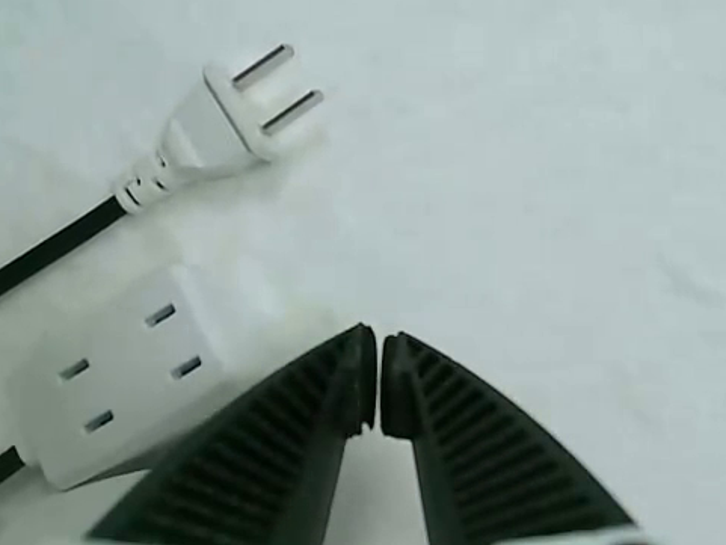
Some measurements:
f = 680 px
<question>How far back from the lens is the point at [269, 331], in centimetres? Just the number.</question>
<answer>16.1</answer>
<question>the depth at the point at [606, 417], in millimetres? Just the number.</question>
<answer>148</answer>
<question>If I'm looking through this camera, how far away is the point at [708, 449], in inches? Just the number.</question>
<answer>5.7</answer>
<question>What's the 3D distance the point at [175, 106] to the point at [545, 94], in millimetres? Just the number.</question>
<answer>88</answer>
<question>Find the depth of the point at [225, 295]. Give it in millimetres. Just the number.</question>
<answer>162</answer>
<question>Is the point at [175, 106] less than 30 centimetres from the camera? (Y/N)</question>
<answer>Y.</answer>
